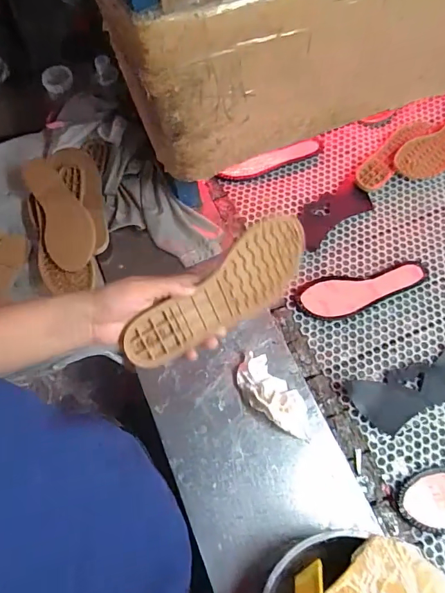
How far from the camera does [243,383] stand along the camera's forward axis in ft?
2.048

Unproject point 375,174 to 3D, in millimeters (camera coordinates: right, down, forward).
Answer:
(303, -241, 811)

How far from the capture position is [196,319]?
456 mm

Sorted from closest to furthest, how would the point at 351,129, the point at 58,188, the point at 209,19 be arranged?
the point at 209,19, the point at 58,188, the point at 351,129

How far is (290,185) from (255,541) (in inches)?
24.46

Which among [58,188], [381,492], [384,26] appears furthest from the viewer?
[58,188]

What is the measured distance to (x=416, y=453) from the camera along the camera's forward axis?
1.992 ft

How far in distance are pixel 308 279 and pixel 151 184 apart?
0.343 meters

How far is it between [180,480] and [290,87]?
58.5cm

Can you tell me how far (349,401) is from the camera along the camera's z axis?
0.645 metres

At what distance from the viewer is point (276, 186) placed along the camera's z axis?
2.703 feet

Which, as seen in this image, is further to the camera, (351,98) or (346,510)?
(351,98)

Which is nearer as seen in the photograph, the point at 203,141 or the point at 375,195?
the point at 203,141

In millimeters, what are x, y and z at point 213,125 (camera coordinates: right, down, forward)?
(-14, -251, 600)

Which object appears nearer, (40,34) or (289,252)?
(289,252)

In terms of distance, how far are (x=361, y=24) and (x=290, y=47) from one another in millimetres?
95

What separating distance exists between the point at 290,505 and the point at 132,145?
2.219 feet

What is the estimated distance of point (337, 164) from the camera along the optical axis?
83.6 centimetres

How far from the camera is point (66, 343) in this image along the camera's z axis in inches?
16.35

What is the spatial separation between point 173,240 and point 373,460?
486mm

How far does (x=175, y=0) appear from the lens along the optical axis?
44.9cm

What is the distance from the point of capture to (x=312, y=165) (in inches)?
33.05

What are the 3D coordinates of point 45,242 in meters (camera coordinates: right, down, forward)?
(-0.311, -0.094, 0.721)
